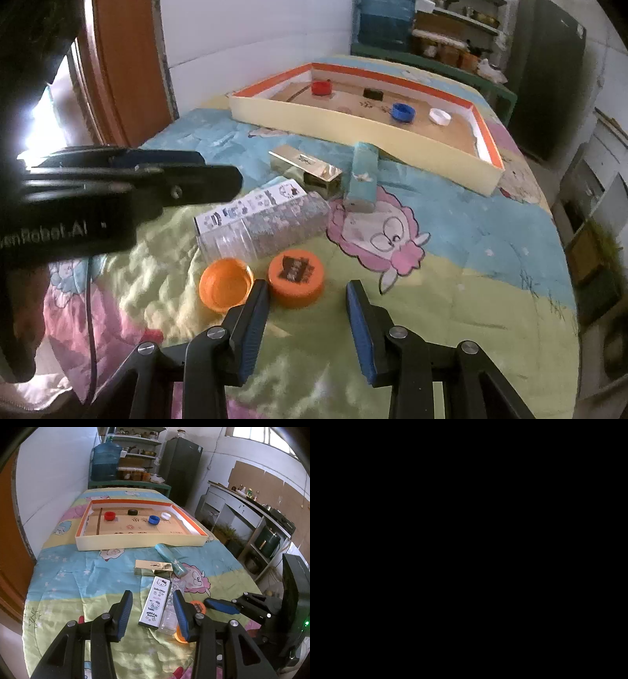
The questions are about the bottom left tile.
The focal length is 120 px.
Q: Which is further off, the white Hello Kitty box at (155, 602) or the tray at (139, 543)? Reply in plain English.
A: The tray is more distant.
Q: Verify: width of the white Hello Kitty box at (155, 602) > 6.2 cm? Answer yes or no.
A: no
